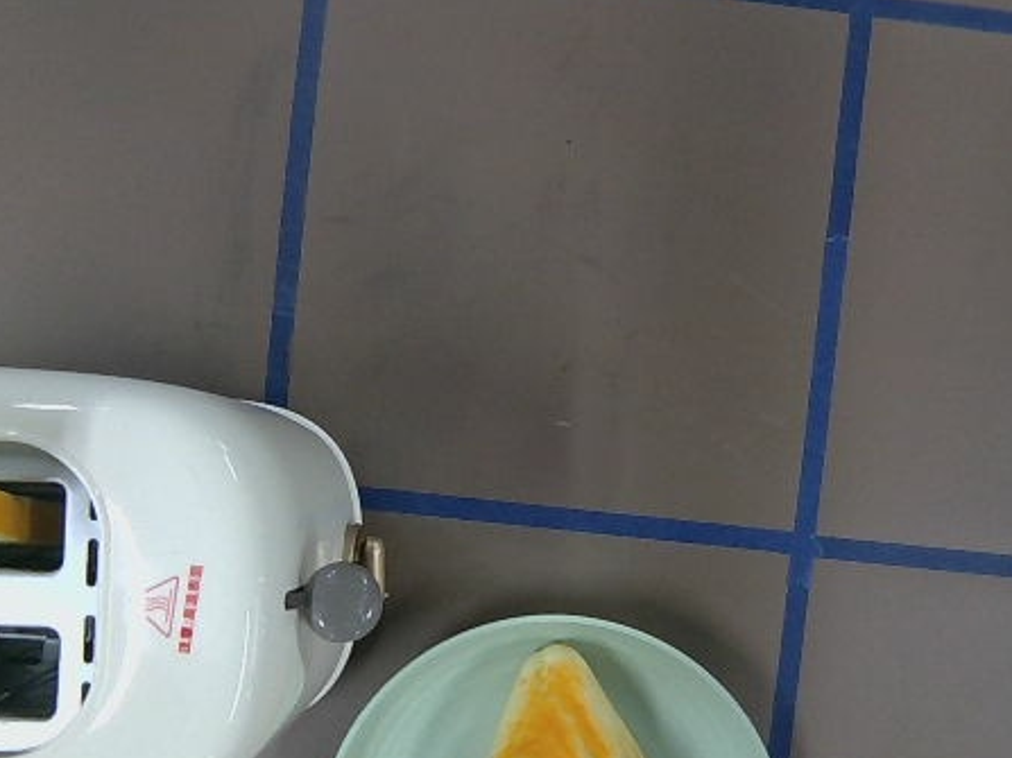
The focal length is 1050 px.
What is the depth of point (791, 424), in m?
0.465
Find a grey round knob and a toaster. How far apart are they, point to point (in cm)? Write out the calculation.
Grey round knob: at (340, 600), depth ≈ 31.9 cm
Toaster: at (100, 668), depth ≈ 29.6 cm
Offset across the image ≈ 6.5 cm
Depth offset = 31.9 - 29.6 = 2.3 cm
Distance = √(offset across the image² + depth offset²) = √(6.5² + 2.3²) = 6.9 cm
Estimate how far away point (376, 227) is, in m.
0.457
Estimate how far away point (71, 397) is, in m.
0.298
